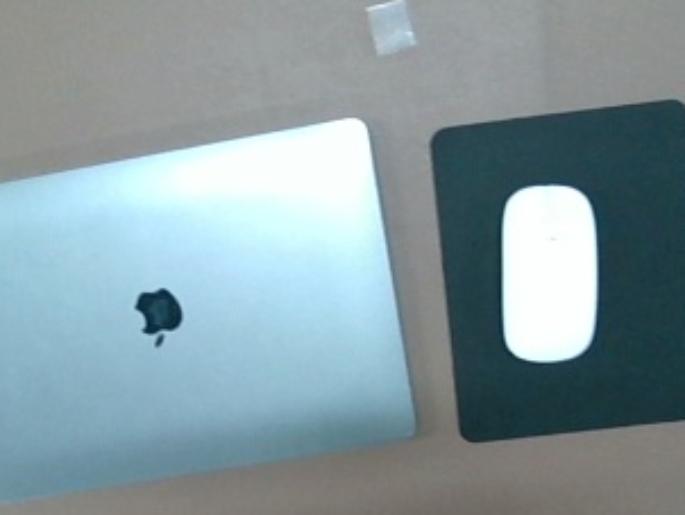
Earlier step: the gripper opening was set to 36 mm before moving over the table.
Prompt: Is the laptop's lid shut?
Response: Yes, it's shut.

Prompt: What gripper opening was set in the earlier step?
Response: 36 mm

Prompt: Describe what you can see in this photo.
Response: A laptop with an Apple logo lies on a brownish surface, partly cut off at the left edge. To its right, a computer mouse rests on a dark mat. A small, pale, shiny square piece of something lies near the top.

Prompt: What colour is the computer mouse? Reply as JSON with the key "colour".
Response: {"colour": "white"}

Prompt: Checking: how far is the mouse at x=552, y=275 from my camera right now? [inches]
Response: approximately 22.5 in

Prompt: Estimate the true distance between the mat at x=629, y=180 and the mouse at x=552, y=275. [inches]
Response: approximately 3.0 in

